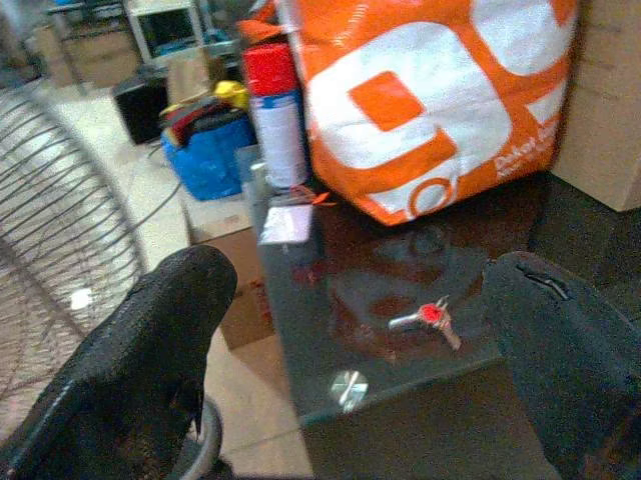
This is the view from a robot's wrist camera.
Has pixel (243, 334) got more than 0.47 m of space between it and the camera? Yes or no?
Yes
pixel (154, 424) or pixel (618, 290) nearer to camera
pixel (154, 424)
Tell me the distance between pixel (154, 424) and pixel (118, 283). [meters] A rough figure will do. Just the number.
0.32
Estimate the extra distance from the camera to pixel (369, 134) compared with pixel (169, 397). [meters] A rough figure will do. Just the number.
0.36
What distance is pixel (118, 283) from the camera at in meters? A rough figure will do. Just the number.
0.35
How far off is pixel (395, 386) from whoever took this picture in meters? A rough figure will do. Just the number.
0.35
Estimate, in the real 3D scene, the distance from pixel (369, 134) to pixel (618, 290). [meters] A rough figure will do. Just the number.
0.29
